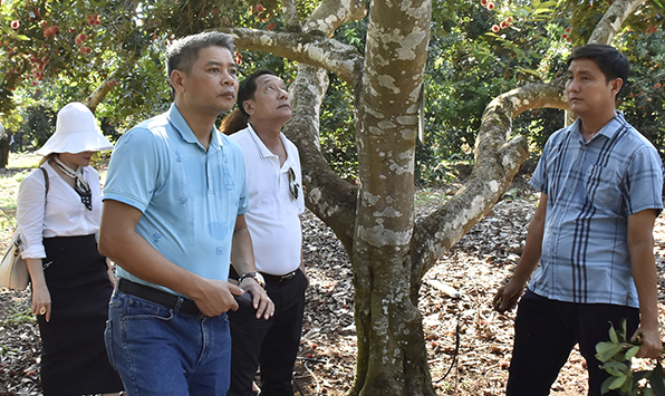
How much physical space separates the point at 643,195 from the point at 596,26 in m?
3.12

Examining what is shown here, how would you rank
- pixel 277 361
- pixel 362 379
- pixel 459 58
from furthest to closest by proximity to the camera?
pixel 459 58 → pixel 362 379 → pixel 277 361

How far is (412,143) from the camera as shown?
3.57 metres

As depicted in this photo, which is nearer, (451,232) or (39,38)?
(451,232)

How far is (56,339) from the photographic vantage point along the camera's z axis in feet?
11.7

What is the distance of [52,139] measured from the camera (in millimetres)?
3626

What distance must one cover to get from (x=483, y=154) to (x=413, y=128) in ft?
3.94

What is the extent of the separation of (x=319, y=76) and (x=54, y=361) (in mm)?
3117

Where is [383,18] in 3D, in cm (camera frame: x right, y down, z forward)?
(26, -92, 323)

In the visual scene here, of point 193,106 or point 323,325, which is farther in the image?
point 323,325

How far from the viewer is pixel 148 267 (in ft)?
6.68

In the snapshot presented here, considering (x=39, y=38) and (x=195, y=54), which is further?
(x=39, y=38)

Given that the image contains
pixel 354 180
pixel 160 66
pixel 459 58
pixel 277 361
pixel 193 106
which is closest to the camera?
pixel 193 106

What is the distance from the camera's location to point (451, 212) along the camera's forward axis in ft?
13.7

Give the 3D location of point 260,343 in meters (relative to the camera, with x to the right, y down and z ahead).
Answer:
(-0.36, 0.72, 3.07)

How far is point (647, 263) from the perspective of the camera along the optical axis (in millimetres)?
2655

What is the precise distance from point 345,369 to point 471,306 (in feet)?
5.63

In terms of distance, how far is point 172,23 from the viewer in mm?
6251

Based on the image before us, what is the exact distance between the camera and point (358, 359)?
395 centimetres

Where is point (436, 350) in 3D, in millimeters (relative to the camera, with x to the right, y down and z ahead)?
(813, 1199, 4957)

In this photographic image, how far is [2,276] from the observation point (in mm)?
3476

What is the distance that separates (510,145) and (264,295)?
8.69ft

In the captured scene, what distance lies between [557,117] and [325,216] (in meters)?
12.5
